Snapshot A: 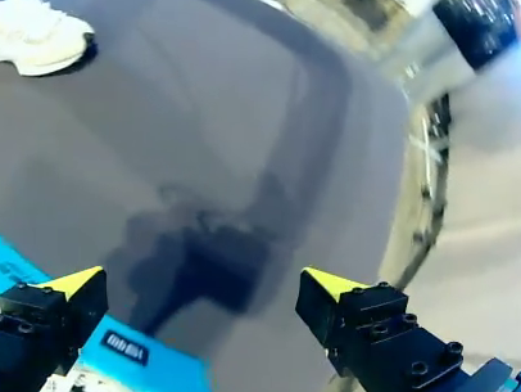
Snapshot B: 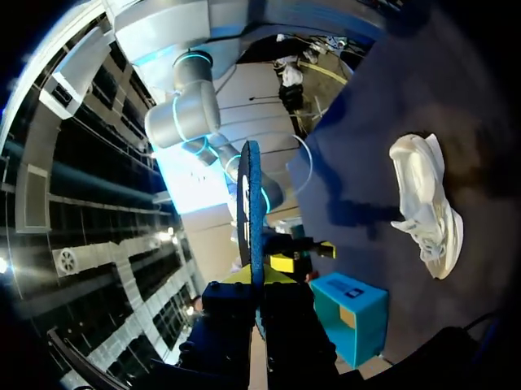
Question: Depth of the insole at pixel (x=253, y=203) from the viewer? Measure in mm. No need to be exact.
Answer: 88 mm

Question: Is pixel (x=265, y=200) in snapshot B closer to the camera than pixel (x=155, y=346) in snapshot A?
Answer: no

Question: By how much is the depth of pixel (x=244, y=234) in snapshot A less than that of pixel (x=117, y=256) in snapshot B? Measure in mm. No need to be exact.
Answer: 2529 mm

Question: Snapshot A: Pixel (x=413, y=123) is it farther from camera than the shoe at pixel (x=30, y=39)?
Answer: yes

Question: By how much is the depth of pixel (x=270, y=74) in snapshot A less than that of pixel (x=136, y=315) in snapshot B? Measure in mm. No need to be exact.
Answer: 2249 mm

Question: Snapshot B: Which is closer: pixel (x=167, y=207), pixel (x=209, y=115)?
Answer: pixel (x=209, y=115)

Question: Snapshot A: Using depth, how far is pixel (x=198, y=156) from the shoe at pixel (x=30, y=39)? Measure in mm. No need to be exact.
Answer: 330 mm

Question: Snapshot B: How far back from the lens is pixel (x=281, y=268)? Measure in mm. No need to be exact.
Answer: 244 mm

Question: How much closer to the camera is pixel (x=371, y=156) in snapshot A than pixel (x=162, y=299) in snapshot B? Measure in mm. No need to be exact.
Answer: 3494 mm

